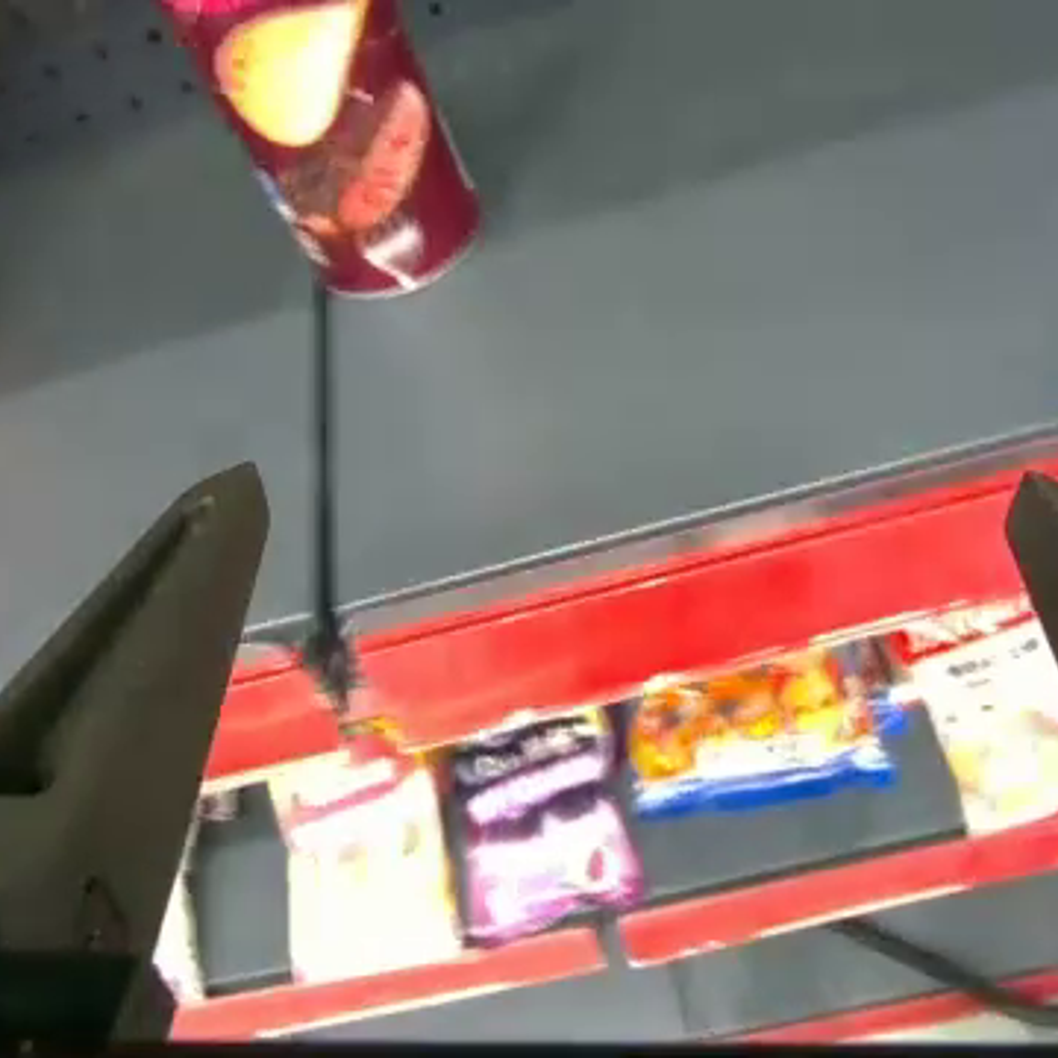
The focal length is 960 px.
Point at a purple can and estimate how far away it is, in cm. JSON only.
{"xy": [339, 133], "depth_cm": 28.6}
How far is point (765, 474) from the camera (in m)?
0.26
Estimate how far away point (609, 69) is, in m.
0.38
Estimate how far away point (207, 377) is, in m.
0.34
